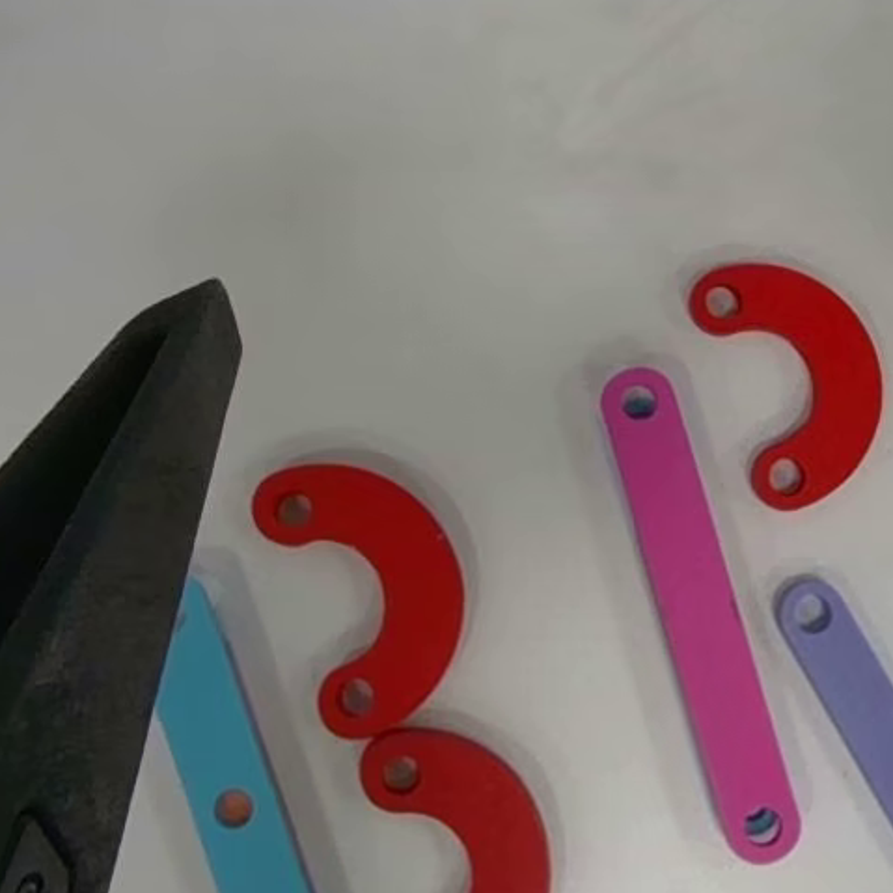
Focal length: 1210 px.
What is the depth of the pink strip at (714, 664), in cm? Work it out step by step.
True size ~ 13.2 cm
Endpoints: (628, 369), (771, 860)
Size in pixels = sqrt((771 - 628)**2 + (860 - 369)**2) = 511 px
Depth = focal length * true size / size in pixels = 1210 * 13.2 / 511 = 31.3 cm
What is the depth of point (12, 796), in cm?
7.4
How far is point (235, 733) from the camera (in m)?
0.30
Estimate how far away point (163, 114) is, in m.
0.33
